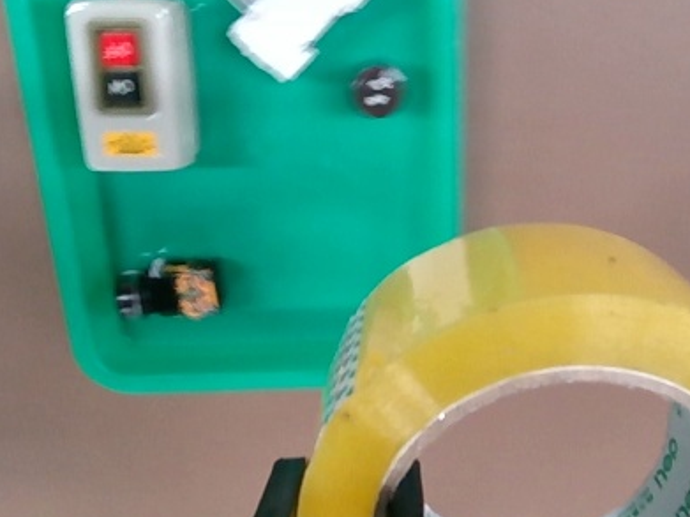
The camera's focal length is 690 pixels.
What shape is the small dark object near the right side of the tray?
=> Round
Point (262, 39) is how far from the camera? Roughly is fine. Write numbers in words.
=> forty centimetres
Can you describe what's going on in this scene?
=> A green tray sits on a brownish surface, holding a switch box with two buttons, a small dark round item, a black and orange component and something white. In front of it, a big roll of yellowish tape is at the lower right, with the dark tips of a gripper at its edge.
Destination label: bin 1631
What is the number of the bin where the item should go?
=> Bin 1631
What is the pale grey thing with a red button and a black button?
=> It is a push-button switch box.
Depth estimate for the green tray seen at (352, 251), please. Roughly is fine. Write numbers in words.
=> forty-eight centimetres
